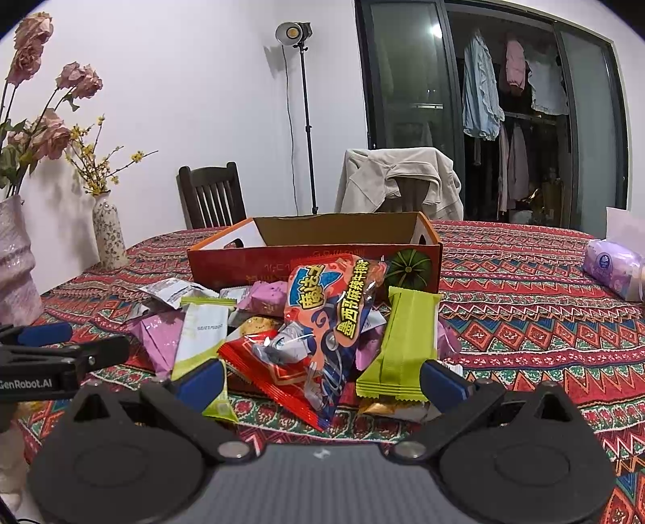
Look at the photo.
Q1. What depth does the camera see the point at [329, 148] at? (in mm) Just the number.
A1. 1854

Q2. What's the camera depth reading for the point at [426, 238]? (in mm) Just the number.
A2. 401

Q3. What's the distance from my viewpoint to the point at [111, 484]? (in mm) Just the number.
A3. 36

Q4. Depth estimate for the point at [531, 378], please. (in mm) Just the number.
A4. 197

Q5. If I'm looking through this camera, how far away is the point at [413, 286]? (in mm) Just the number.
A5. 336

